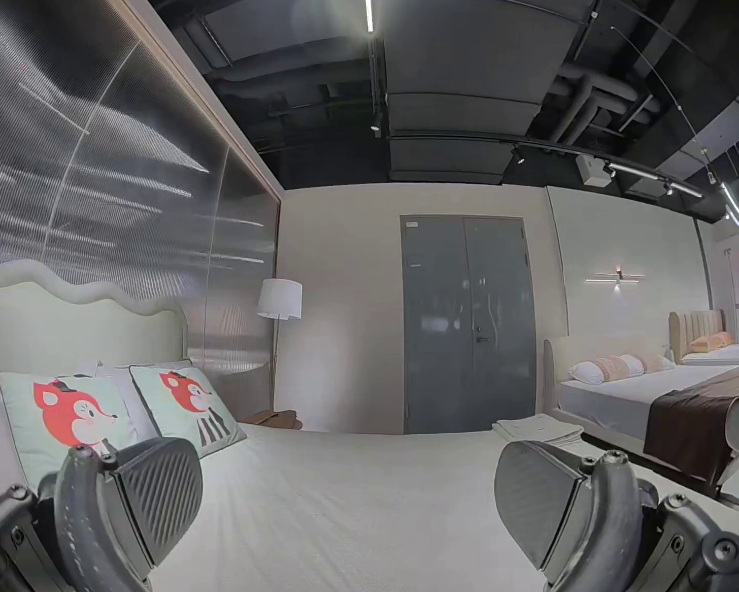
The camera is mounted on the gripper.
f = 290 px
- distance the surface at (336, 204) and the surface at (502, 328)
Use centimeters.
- 226.6 cm
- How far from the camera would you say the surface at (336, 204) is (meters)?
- 3.183 m
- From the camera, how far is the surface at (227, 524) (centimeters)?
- 45.4 cm
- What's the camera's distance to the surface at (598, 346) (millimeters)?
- 2459 mm
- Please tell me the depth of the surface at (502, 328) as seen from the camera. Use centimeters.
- 281.5 cm
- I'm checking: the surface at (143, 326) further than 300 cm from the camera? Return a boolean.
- false
